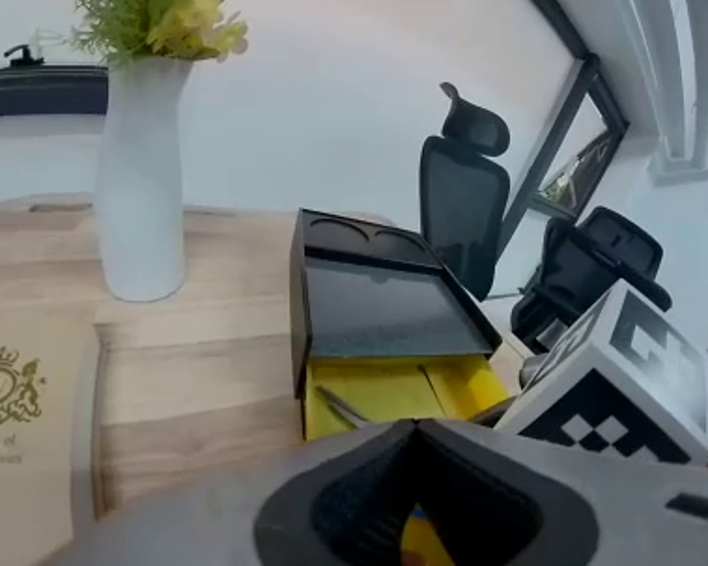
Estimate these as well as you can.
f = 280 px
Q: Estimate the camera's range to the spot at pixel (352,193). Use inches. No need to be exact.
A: 42 in
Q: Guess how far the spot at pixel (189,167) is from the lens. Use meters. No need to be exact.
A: 0.76 m
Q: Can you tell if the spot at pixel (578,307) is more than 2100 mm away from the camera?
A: No
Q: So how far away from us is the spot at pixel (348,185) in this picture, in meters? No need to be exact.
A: 1.03 m
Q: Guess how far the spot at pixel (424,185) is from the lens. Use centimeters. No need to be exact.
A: 64 cm
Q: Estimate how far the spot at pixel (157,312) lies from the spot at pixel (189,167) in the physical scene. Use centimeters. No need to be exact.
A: 66 cm
